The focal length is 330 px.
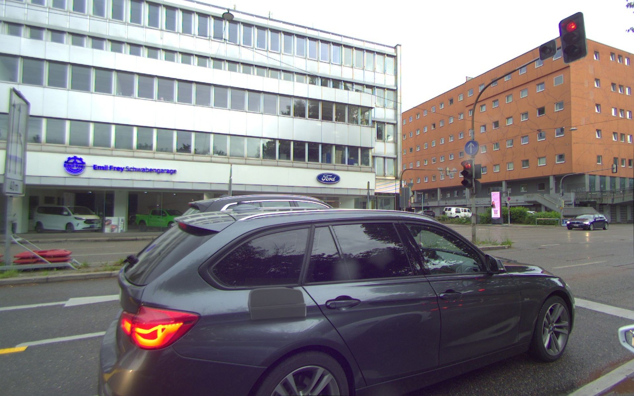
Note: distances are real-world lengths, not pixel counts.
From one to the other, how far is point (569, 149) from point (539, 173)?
577cm

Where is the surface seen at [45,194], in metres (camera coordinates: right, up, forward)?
(-27.01, 0.60, 32.06)

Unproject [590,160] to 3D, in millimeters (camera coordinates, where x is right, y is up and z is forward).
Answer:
(42667, 6044, 51078)

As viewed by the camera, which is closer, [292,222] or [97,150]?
[292,222]

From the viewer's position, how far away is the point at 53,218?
2345 centimetres

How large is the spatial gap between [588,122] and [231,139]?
55.7 m

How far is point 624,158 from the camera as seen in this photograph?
54583 millimetres

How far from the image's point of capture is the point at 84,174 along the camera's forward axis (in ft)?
68.6

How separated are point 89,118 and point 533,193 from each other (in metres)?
57.3

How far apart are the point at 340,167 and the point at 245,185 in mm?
8242

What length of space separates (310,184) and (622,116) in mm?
60155

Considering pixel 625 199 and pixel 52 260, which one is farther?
pixel 625 199

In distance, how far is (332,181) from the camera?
89.8ft

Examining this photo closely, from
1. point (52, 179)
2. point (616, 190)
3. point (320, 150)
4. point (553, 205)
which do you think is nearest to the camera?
point (52, 179)

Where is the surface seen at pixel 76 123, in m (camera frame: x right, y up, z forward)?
(-17.77, 5.39, 23.74)

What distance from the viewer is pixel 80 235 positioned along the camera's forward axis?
17773mm

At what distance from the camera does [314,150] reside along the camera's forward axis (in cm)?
3352

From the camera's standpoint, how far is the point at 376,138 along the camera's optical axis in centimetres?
3369

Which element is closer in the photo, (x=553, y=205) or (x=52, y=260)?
(x=52, y=260)

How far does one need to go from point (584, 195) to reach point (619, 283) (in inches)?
2068

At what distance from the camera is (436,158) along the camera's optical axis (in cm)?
7527

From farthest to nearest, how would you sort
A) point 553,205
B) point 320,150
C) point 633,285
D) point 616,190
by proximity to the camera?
point 616,190, point 553,205, point 320,150, point 633,285

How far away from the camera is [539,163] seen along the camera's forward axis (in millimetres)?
52993
